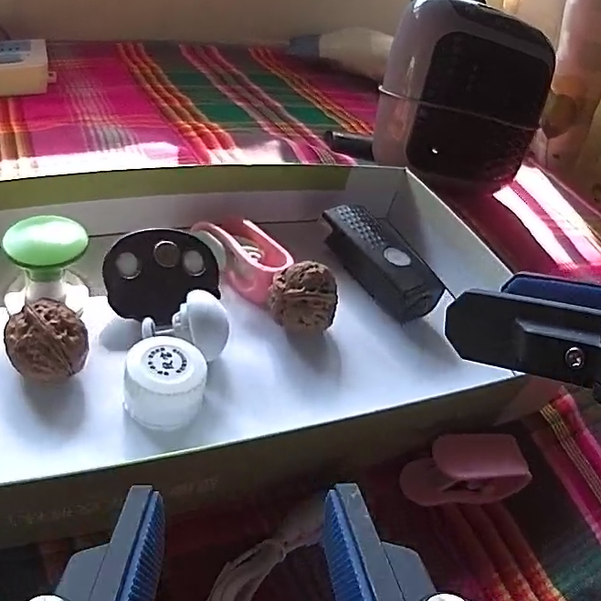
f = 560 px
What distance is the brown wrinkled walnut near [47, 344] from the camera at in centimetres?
The brown wrinkled walnut near [47, 344] sits about 17.6 cm away.
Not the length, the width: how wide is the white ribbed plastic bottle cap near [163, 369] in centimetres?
About 2.5 cm across.
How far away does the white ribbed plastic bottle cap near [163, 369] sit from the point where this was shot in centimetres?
I'd say 17.9 cm.
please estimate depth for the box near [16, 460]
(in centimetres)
16.6 cm.
